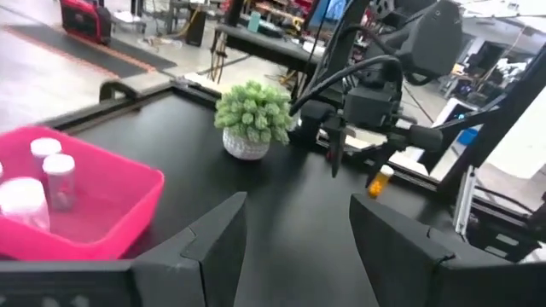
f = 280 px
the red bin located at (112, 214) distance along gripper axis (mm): 221
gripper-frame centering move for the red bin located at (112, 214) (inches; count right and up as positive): (-9.0, -5.7)
